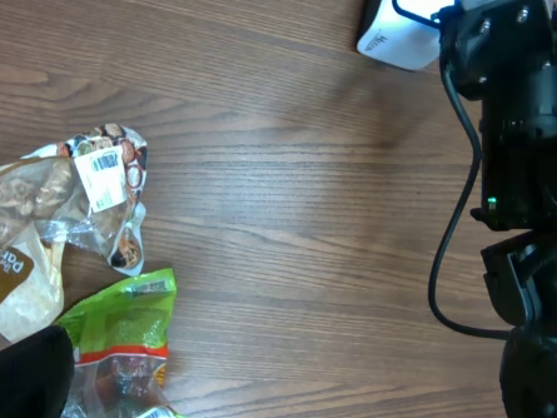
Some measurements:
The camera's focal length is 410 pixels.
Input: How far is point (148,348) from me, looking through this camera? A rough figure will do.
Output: About 38 cm from the camera.
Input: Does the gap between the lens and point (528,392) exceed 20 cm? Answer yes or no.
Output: no
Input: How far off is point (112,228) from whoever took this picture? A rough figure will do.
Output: Looks like 36 cm.
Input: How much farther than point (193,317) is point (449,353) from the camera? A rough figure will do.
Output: My estimate is 8 cm.
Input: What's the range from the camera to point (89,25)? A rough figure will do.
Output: Looks like 40 cm.
